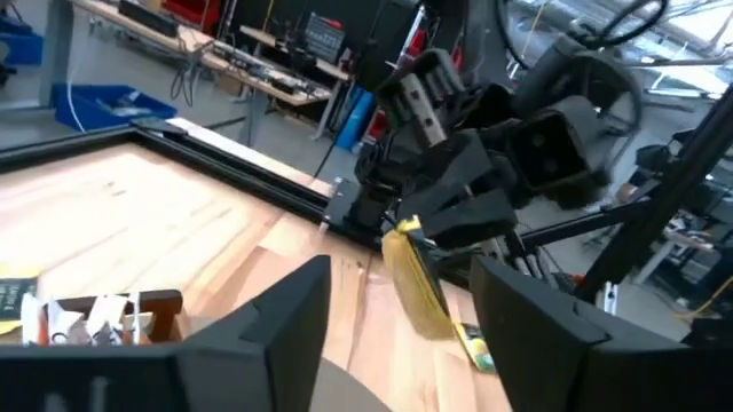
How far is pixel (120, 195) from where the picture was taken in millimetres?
Looks like 417 mm.
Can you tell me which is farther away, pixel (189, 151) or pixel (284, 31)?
Pixel (284, 31) lies farther out.
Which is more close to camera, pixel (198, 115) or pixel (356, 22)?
The nearer one is pixel (198, 115).
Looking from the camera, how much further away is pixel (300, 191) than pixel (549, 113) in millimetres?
Around 370 mm deeper.
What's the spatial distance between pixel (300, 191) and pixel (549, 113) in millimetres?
~432 mm
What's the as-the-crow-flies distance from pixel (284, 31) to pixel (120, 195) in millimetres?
Just about 3938 mm.
